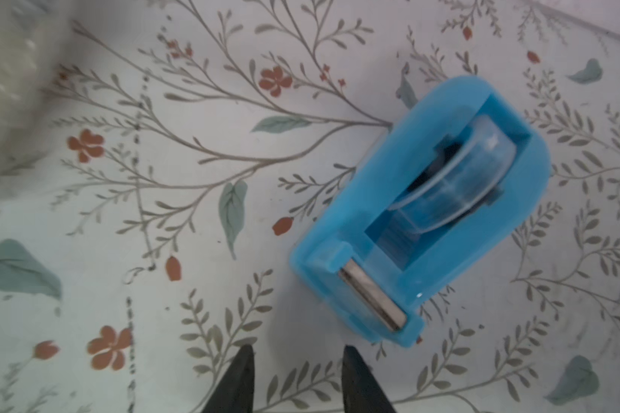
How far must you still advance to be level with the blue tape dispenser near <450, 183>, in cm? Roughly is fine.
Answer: approx. 1 centimeter
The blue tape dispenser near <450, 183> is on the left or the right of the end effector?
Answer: right
